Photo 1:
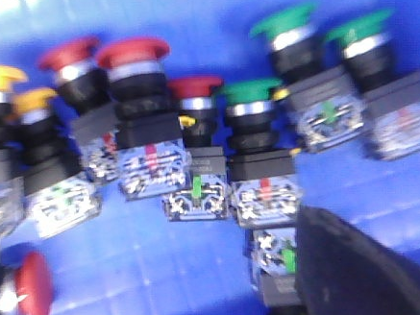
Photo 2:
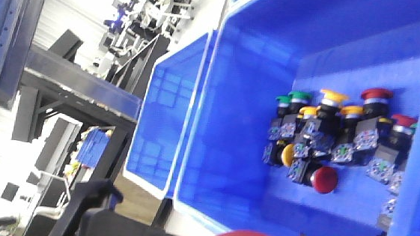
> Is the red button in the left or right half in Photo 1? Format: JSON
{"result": "left"}
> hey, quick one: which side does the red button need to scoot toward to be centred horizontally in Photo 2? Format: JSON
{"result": "left"}
